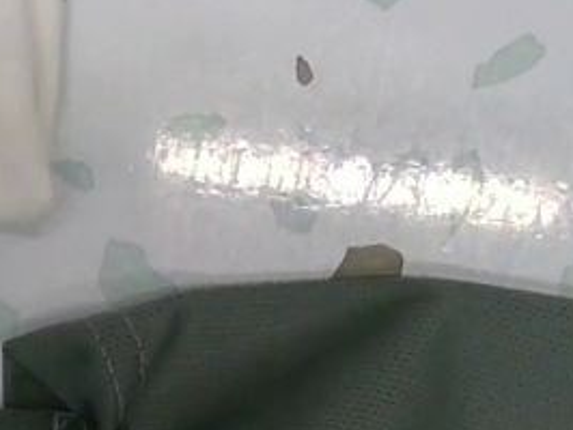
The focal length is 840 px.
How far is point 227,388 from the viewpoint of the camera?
155 millimetres

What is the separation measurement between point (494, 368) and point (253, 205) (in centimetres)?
5.8

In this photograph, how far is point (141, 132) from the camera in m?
0.152

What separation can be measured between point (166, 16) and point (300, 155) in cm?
3.5

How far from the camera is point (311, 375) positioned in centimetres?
16.0

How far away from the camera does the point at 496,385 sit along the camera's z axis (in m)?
0.170

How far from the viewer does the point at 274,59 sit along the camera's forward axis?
0.157 meters

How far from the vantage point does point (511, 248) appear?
0.171m

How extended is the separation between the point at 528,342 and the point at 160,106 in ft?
0.279

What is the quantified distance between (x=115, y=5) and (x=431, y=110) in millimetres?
61

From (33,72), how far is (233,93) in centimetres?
3.8

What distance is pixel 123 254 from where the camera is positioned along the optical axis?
0.500 feet

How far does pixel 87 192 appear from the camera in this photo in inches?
5.91

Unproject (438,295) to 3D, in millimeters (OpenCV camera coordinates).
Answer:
(28, 16, 165)

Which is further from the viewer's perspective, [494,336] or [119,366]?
[494,336]

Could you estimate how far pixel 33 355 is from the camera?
0.146m

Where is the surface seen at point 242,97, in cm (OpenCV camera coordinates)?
(-0.8, -2.1, 15.6)

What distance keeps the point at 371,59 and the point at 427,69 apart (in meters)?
0.011

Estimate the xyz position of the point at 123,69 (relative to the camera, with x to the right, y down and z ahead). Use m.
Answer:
(-0.029, -0.026, 0.151)
